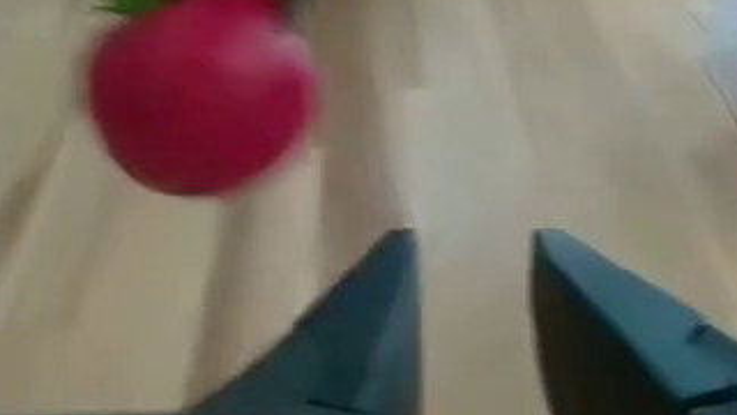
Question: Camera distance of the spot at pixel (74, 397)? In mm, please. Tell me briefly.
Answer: 287 mm from the camera.

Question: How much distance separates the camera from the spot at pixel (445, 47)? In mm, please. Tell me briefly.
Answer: Close to 458 mm.

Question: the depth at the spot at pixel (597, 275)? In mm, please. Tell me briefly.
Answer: 88 mm from the camera.

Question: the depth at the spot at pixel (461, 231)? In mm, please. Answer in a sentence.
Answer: I'd say 344 mm.

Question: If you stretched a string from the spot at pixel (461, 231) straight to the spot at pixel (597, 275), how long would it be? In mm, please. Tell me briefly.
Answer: Straight line: 257 mm.

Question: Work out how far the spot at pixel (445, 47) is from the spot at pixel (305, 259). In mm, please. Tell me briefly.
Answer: Somewhere around 189 mm.

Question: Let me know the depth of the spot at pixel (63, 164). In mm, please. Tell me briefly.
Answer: Maybe 380 mm.

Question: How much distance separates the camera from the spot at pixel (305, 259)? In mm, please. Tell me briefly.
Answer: Approximately 334 mm.

